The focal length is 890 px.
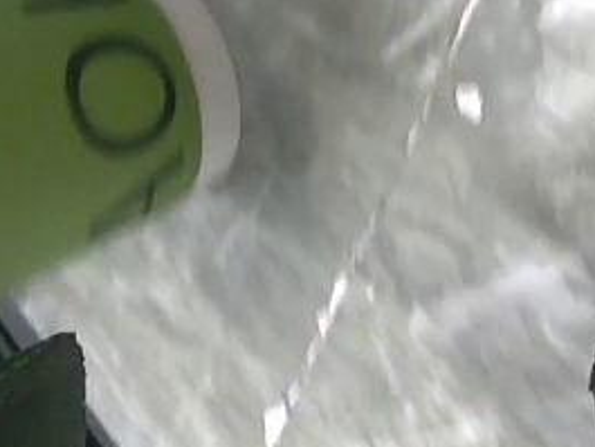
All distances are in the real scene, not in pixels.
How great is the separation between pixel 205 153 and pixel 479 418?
9.5cm

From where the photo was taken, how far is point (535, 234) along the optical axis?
170mm

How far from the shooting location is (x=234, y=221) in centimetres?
25.1

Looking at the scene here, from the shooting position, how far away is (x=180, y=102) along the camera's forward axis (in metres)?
0.217

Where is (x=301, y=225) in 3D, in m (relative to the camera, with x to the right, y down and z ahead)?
(0.001, 0.001, 0.227)

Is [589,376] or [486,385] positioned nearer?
[589,376]

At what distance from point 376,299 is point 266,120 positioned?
2.08 inches

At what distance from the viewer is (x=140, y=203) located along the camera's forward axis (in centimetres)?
21.9

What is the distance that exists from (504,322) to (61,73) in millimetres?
109

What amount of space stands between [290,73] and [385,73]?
0.031m

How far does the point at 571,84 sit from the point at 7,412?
0.105 metres

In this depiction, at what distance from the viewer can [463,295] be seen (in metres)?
0.191

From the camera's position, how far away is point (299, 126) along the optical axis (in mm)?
215

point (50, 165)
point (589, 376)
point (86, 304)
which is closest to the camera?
point (589, 376)

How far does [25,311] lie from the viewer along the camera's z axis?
16.28 inches

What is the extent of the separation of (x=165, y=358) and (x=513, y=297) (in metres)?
0.167

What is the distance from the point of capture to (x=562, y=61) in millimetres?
152

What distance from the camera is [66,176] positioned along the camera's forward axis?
197 millimetres

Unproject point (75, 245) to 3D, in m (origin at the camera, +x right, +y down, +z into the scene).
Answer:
(-0.051, 0.005, 0.210)

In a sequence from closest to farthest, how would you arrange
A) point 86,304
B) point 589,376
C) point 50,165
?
point 589,376
point 50,165
point 86,304

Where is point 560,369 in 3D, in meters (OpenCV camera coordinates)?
(0.054, 0.030, 0.176)

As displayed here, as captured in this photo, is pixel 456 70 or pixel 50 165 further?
pixel 50 165
